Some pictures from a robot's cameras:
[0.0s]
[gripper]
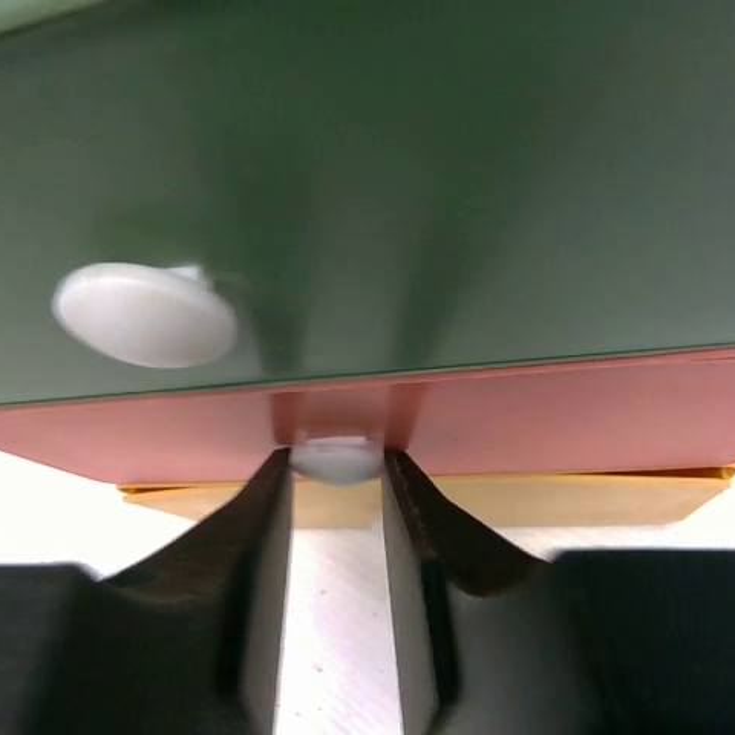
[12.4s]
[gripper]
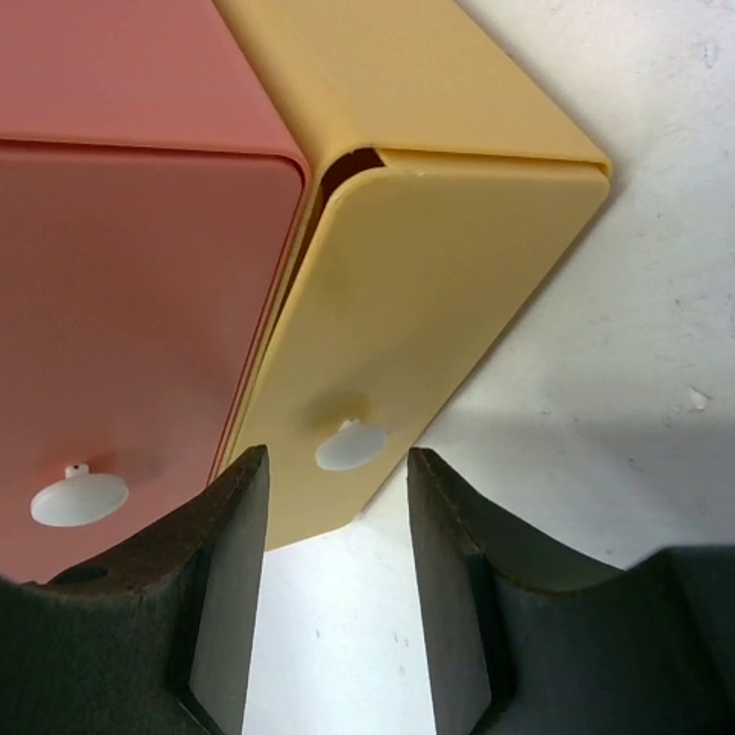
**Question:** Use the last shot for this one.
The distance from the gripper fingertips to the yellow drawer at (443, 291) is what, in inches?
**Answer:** 2.0 inches

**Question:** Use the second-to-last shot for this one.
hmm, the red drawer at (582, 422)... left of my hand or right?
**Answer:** right

